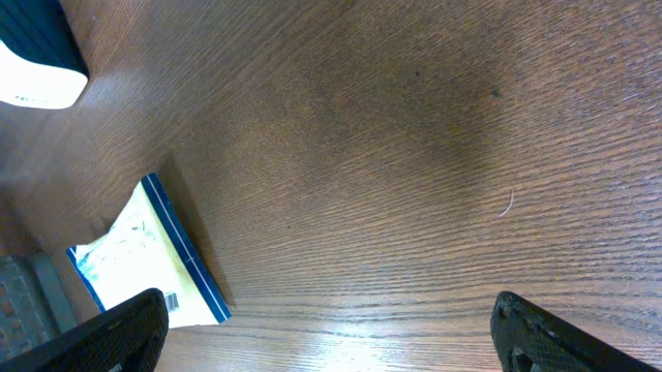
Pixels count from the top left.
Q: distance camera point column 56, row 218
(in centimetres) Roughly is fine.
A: approx. 53 centimetres
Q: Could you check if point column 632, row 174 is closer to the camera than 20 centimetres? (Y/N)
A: Y
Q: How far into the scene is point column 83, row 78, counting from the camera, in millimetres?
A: approx. 330 millimetres
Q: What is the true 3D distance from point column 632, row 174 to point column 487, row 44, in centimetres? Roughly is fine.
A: approx. 7 centimetres
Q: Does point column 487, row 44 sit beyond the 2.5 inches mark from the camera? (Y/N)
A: Y
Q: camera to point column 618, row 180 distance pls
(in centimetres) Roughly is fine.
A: approx. 12 centimetres
